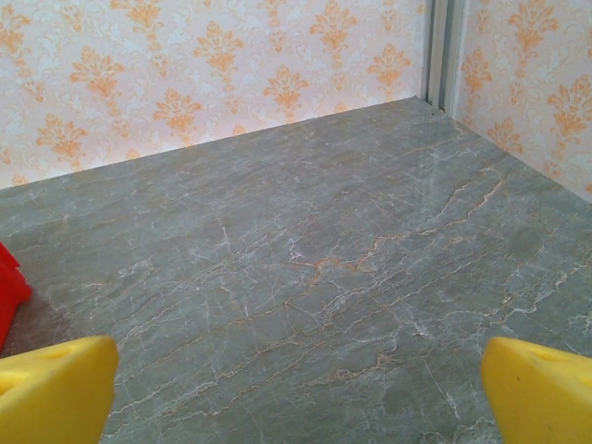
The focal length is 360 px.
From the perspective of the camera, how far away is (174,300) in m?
0.247

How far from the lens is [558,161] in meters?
0.356

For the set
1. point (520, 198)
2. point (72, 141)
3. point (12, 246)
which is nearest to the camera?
point (520, 198)

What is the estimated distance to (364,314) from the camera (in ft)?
0.712

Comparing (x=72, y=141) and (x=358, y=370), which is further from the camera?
(x=72, y=141)

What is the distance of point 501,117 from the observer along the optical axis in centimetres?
41.7

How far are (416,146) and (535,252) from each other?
0.562ft

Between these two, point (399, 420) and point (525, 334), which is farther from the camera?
point (525, 334)

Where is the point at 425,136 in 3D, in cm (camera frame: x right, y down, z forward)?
(13.6, -8.9, 38.9)

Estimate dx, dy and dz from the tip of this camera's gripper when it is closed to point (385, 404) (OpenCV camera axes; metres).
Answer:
(0.041, 0.055, 0.080)

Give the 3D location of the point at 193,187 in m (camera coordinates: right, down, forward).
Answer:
(-0.108, -0.032, 0.369)

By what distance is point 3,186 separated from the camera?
45.1cm

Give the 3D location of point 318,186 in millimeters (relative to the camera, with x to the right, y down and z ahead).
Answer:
(18, -30, 339)

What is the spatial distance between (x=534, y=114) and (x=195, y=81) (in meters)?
0.382

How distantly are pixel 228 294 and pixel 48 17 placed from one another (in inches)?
14.31

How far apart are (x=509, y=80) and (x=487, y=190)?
17.6 centimetres

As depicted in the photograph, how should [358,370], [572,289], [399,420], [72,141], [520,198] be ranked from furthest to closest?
1. [72,141]
2. [520,198]
3. [572,289]
4. [358,370]
5. [399,420]

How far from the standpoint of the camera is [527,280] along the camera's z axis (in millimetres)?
220

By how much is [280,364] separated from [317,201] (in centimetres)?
15.6

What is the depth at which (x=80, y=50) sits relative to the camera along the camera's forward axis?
0.398 meters

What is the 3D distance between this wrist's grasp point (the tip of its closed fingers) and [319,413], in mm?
101

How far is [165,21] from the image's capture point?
401 mm

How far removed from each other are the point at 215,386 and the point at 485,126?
429 millimetres

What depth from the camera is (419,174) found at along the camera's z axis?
0.331 meters

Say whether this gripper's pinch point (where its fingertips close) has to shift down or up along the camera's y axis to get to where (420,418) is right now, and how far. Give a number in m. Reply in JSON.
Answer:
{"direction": "down", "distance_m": 0.057}

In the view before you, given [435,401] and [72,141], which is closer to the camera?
[435,401]

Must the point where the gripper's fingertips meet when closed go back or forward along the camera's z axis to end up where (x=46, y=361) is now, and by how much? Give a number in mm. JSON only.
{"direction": "back", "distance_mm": 18}
